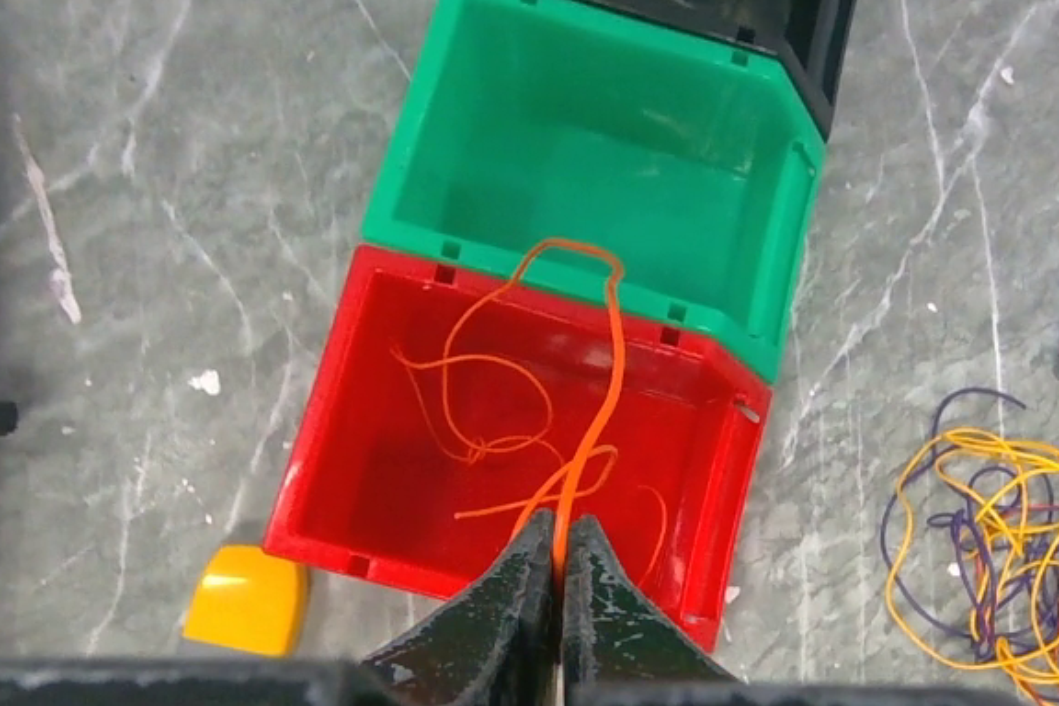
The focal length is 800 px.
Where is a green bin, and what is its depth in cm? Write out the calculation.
Position in the image: (603, 131)
Opposite edges: (407, 97), (804, 231)
Apparent span = √((804 - 407)² + (231 - 97)²) = 419 px
Real span ≈ 18.3 cm
Depth = focal length · real span / apparent span = 800 · 18.3 / 419 = 34.9 cm
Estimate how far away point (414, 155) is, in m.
0.306
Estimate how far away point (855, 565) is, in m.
0.380
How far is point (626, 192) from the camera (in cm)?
39.2
